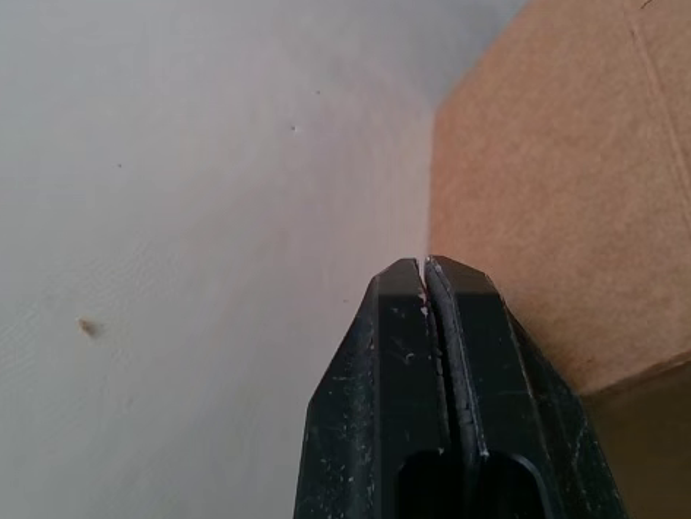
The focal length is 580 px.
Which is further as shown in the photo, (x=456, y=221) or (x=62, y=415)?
(x=456, y=221)

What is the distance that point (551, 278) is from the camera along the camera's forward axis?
8.9cm

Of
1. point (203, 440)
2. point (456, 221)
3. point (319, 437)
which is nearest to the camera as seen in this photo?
point (319, 437)

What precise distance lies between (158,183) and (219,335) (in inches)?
1.17

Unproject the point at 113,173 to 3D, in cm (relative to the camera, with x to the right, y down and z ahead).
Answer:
(-4.1, -1.5, 10.1)

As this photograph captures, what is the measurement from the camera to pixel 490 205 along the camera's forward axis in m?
0.113

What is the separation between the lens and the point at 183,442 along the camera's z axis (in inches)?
3.47

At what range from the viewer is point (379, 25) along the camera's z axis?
167 millimetres

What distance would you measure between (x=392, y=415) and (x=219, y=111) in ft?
0.266

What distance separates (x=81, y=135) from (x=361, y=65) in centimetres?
7.9

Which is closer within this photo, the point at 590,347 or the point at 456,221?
the point at 590,347

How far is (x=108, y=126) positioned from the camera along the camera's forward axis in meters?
0.105

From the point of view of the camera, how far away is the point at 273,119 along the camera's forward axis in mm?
126

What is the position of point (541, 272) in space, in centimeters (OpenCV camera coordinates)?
(3.2, 0.2, 9.2)

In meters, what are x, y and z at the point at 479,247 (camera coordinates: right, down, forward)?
(0.026, -0.002, 0.111)

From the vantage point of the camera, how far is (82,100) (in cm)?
10.5

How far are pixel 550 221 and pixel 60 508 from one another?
0.083 metres

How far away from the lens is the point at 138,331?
93mm

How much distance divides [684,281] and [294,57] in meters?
0.105

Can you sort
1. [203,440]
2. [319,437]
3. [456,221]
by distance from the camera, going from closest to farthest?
1. [319,437]
2. [203,440]
3. [456,221]

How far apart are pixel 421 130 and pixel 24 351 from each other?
0.355ft

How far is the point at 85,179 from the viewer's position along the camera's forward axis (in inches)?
3.85

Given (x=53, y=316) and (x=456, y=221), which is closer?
(x=53, y=316)
